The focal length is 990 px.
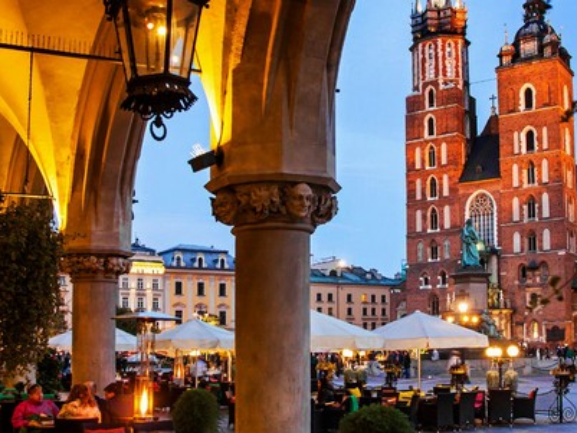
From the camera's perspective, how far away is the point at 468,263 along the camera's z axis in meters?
52.8

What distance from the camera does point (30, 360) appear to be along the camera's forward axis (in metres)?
12.3

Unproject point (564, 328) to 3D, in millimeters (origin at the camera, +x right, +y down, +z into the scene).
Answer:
(19386, 7888, 68474)

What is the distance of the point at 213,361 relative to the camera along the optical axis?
49238 millimetres

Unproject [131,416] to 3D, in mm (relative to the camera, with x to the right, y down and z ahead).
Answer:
(-1947, 2490, 12468)

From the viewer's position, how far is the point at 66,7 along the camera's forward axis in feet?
46.0

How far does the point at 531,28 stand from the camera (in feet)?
244

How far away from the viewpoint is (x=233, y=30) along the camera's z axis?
7.97m

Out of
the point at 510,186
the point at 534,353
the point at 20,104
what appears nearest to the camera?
the point at 20,104

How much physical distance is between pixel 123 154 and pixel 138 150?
213mm

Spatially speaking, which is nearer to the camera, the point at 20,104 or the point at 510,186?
the point at 20,104

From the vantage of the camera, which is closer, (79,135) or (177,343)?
(79,135)

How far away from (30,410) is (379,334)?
870 cm

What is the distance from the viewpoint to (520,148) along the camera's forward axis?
7348 cm

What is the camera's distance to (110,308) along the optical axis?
1367 centimetres

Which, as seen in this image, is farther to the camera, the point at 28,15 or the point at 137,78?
the point at 28,15

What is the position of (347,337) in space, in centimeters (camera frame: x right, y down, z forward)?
(101, 206, 1683)

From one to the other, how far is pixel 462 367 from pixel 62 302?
43.3 ft

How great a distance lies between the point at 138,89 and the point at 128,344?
60.2 ft

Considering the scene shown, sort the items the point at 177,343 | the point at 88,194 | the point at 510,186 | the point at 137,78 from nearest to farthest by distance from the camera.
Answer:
1. the point at 137,78
2. the point at 88,194
3. the point at 177,343
4. the point at 510,186

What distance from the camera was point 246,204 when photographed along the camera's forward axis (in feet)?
24.7

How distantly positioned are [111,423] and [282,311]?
4.24m

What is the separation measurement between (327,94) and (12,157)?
13.8 metres
